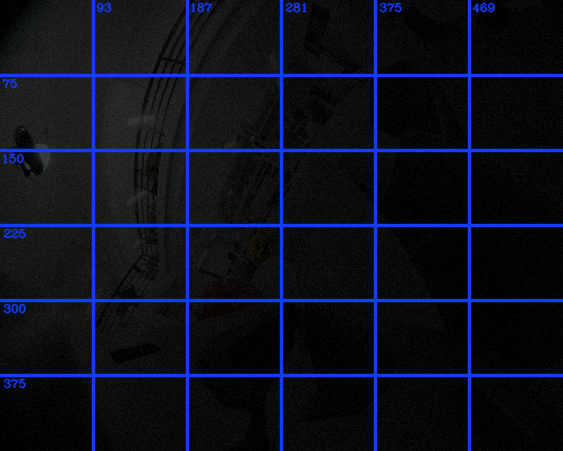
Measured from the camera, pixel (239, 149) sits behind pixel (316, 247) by 194 cm.
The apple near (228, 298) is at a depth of 12 cm.
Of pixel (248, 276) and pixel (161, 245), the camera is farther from pixel (161, 245).
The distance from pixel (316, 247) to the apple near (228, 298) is 35 cm.
